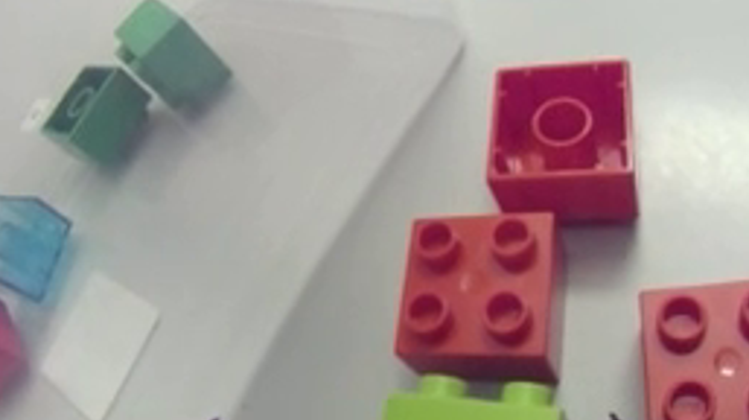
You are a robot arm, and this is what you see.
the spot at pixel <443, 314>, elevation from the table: 2.3cm.
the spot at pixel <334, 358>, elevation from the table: 0.0cm.
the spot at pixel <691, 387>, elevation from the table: 2.1cm.
